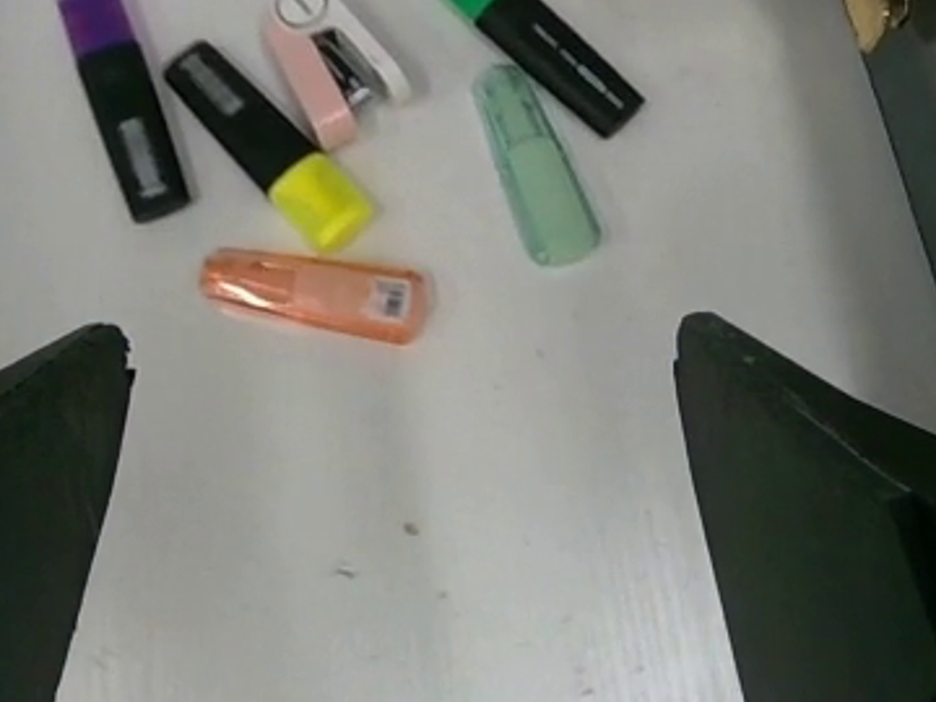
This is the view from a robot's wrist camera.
If the photo is flipped horizontally, on which side of the yellow-capped highlighter located at (313, 191) would the purple highlighter located at (110, 61) appear: left or right?
Right.

Suppose a check flags an error unless the purple highlighter located at (110, 61) sits left of the gripper from the camera's view. Would the check pass?
Yes.

If you reflected this image in a mirror held along its bottom edge, would the reflection show the green highlighter located at (549, 204) to the right or left of the yellow-capped highlighter located at (313, 191)?
Right.

